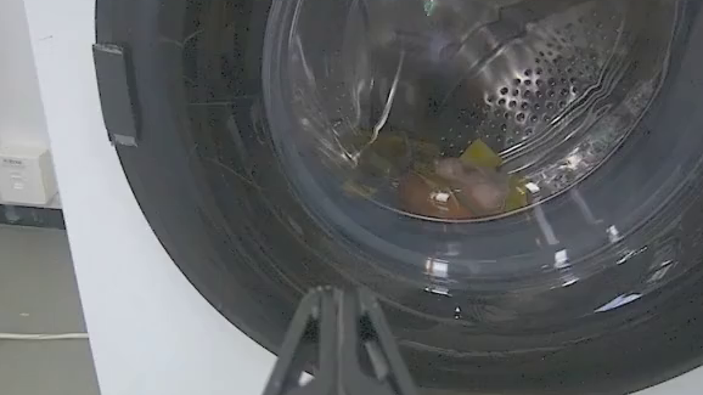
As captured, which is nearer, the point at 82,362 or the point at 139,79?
the point at 139,79

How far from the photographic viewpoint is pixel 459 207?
1.553 feet

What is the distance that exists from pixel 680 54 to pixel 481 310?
8.69 inches

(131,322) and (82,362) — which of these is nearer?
(131,322)

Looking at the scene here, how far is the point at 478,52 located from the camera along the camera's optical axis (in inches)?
16.80

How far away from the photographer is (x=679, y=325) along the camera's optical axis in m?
0.42

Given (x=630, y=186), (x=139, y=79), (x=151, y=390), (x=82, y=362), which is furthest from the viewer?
(x=82, y=362)

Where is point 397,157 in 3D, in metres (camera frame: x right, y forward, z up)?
(0.034, 0.465, 0.030)

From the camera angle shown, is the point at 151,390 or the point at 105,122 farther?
the point at 151,390

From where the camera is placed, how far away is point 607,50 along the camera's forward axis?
41.4 centimetres

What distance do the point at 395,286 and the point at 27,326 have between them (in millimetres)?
684

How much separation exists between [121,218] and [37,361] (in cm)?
49.3

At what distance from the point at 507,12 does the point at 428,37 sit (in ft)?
0.18

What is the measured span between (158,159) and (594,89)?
30.3 centimetres

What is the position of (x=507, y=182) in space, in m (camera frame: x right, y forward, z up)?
(0.119, 0.464, 0.010)

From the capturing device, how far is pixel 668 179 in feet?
1.40

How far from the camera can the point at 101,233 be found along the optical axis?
0.46 metres

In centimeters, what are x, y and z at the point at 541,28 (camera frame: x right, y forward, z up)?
(12.6, 41.4, 11.2)

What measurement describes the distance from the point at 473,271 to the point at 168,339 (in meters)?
0.27

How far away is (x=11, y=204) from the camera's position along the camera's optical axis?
3.633 feet

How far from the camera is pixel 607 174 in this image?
0.45 metres

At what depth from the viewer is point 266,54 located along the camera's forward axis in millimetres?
406

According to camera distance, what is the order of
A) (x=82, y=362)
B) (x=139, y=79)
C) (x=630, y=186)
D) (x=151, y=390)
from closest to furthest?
(x=139, y=79), (x=630, y=186), (x=151, y=390), (x=82, y=362)
